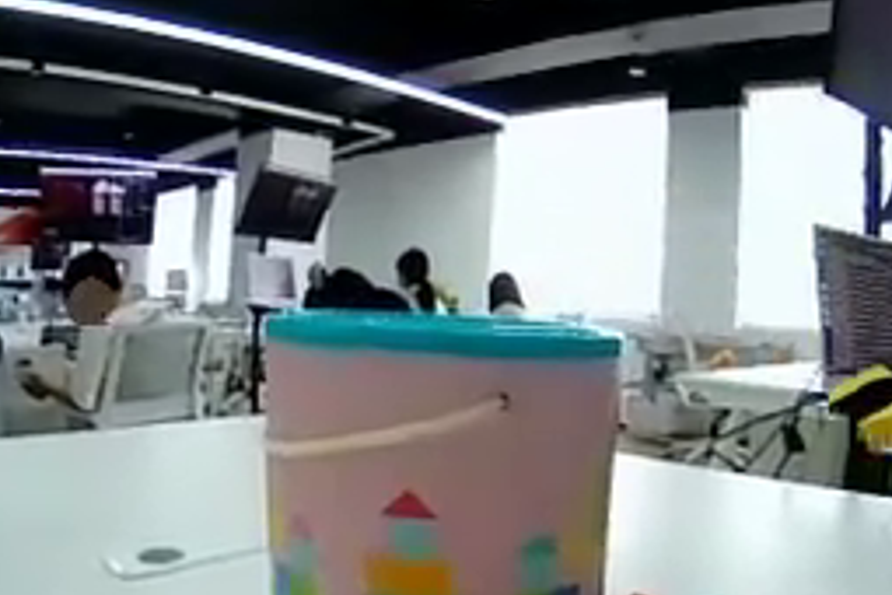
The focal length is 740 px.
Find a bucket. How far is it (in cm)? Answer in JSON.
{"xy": [439, 446], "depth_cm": 32.4}
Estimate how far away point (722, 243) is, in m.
4.812
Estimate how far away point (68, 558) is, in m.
0.511
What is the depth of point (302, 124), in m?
6.097
